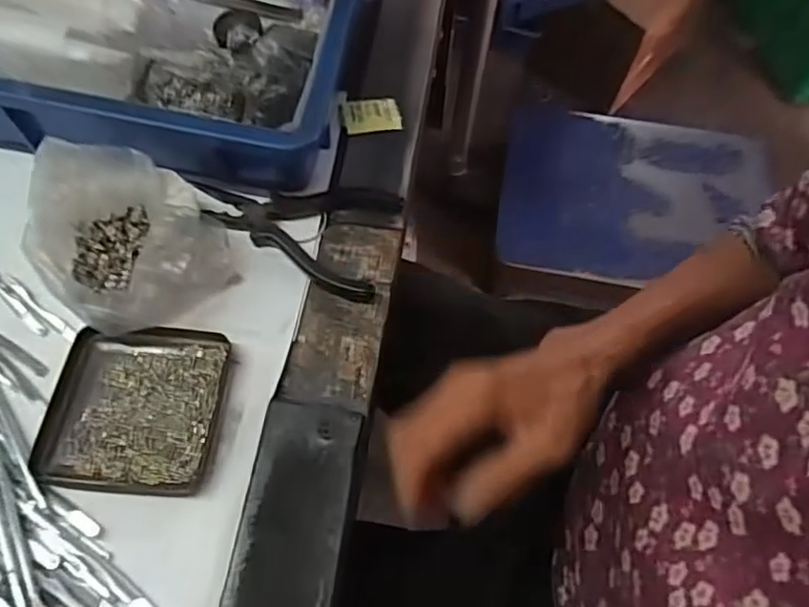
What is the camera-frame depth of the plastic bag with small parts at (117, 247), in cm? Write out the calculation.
Edges: (22, 239), (228, 238)
Actual span across the view ≈ 13.0 cm
Apparent span = √((228 − 22)² + (239 − 238)²) = 206 px
Focal length ≈ 620 px
Distance = focal length × actual span / apparent span = 620 × 13.0 / 206 = 39.1 cm
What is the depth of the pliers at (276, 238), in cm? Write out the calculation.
Edges: (187, 179), (373, 300)
Actual span across the view ≈ 15.3 cm
Apparent span = √((373 − 187)² + (300 − 179)²) = 222 px
Distance = focal length × actual span / apparent span = 620 × 15.3 / 222 = 42.7 cm
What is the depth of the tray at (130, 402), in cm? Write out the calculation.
Edges: (40, 426), (219, 426)
Actual span across the view ≈ 10.5 cm
Apparent span = 219 − 40 = 179 px
Distance = focal length × actual span / apparent span = 620 × 10.5 / 179 = 36.4 cm
